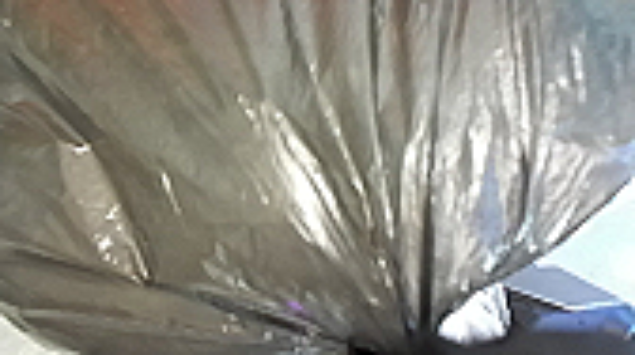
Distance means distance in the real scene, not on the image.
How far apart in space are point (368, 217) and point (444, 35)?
0.232 ft

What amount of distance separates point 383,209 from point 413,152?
0.023 metres

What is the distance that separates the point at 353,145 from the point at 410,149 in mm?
20

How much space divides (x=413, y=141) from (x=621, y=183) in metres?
0.094

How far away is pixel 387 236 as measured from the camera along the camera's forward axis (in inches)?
4.89

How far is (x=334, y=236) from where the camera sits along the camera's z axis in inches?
5.01

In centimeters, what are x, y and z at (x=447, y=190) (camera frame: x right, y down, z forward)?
(4.7, 0.5, 12.5)

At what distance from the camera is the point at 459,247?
0.126 meters

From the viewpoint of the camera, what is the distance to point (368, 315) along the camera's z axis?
0.430 feet

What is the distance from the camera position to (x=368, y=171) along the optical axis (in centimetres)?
12.4

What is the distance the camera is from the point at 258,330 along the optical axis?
14.0 centimetres

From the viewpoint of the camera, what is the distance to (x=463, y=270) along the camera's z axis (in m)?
0.128

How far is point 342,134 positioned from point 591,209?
0.108 metres

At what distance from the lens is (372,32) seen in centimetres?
12.3

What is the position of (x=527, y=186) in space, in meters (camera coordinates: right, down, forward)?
(0.080, 0.004, 0.130)

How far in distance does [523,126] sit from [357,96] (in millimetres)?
65

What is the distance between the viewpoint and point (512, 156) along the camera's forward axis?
12.9cm

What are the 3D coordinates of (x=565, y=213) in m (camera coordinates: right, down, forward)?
(0.098, 0.014, 0.135)
